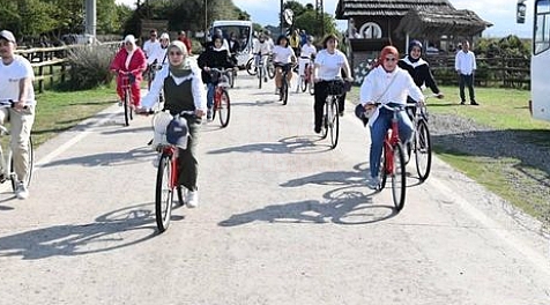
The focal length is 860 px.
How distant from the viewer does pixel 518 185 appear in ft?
34.5

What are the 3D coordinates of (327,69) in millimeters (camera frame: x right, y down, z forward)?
(877, -1379, 14321)

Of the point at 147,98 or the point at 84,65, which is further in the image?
the point at 84,65

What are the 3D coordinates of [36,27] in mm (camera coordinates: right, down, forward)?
(-19556, -10281, 70790)

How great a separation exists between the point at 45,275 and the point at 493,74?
31.1 meters

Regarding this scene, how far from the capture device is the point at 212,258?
6.76 metres

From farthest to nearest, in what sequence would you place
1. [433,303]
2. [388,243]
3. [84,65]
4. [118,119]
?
1. [84,65]
2. [118,119]
3. [388,243]
4. [433,303]

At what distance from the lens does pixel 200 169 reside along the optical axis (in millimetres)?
11103

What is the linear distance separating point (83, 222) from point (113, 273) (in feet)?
5.74

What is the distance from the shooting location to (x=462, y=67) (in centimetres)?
2429

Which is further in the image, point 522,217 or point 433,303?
point 522,217

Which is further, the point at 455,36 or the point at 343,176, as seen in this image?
the point at 455,36

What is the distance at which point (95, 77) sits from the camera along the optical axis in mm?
25713

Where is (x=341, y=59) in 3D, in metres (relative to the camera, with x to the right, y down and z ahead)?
(1.10, -1.54, 14.23)

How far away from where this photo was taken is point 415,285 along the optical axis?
608cm

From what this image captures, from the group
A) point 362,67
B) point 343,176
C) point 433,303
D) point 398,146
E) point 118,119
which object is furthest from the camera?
point 362,67

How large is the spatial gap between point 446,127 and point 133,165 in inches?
311

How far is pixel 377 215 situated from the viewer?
8.42 m

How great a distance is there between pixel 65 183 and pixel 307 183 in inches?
111

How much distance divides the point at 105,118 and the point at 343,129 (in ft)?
16.1

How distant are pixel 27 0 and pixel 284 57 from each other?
5398 cm

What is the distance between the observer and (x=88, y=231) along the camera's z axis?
24.9ft

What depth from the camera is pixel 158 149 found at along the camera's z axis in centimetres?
781
